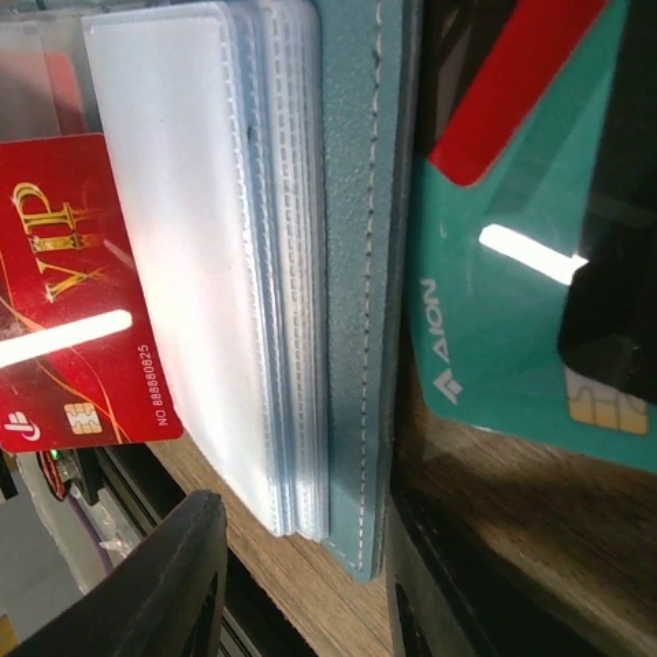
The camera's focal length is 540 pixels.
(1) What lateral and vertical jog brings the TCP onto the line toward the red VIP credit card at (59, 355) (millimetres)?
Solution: The move is 63mm left and 8mm up.
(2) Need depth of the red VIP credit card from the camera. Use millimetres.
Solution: Maybe 136mm.
